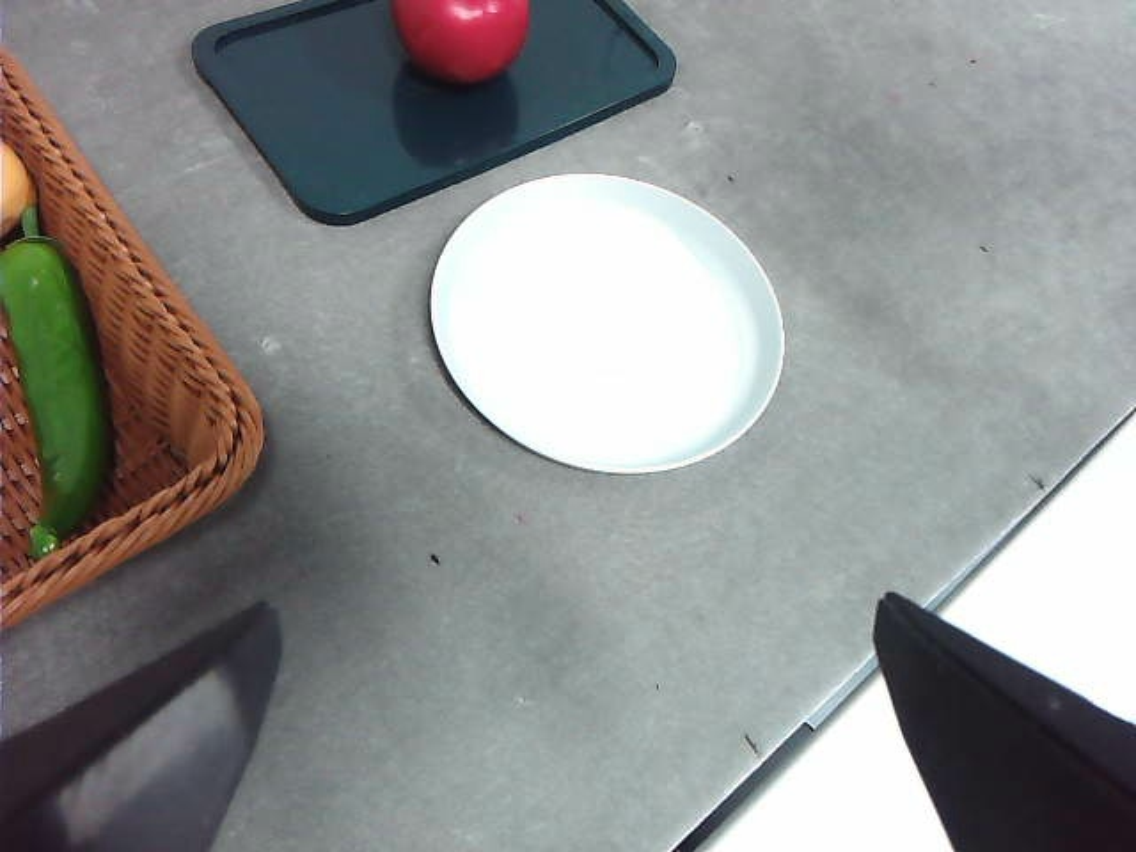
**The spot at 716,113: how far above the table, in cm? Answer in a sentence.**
It's 0.0 centimeters up.

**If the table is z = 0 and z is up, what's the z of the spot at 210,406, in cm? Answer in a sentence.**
Its height is 6.0 centimeters.

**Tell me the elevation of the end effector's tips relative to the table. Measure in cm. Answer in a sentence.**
The tips are 23.4 centimeters up.

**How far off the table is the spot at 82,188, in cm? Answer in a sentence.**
It's 6.5 centimeters up.

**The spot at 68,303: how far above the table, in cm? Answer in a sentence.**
Its height is 3.9 centimeters.

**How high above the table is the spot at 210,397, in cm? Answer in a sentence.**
Its height is 6.1 centimeters.

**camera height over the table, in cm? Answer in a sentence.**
It's 35.5 centimeters up.

